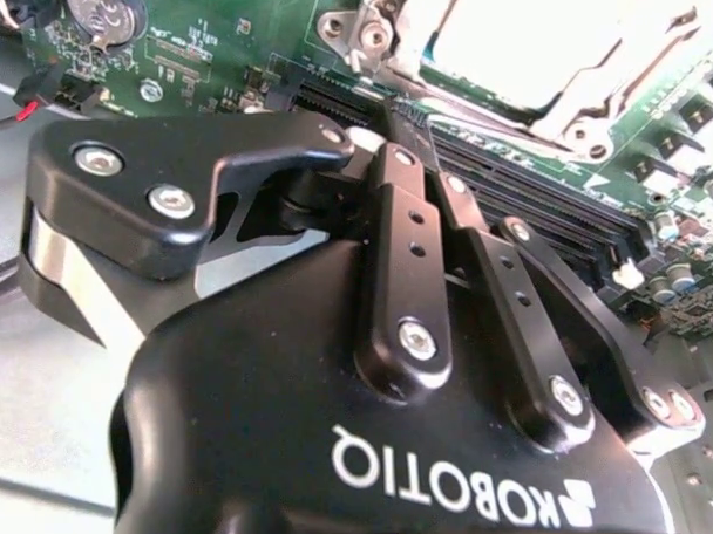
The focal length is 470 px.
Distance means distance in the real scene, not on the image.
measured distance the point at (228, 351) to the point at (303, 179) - 6.7 centimeters
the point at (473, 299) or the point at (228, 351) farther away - the point at (473, 299)
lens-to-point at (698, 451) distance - 20.3 centimeters
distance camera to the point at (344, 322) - 8.1 centimeters
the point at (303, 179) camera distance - 12.3 centimeters
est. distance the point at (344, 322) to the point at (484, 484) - 3.3 centimeters
